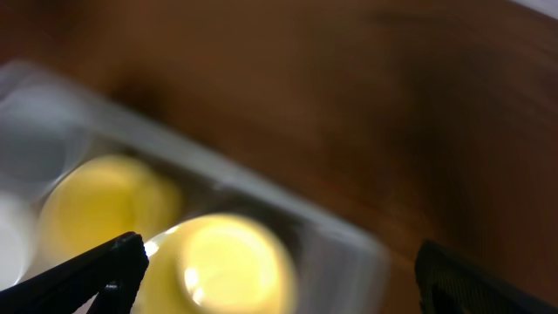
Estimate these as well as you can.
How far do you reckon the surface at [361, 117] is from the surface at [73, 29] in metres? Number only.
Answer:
0.354
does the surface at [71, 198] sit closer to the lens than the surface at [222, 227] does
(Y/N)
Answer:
Y
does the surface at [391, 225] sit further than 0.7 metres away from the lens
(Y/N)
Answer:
N
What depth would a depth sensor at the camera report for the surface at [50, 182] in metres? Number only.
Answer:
0.302
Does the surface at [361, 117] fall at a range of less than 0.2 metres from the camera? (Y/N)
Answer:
N
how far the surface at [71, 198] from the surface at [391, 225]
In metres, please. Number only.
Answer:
0.297
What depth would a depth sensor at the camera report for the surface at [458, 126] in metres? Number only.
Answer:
0.320
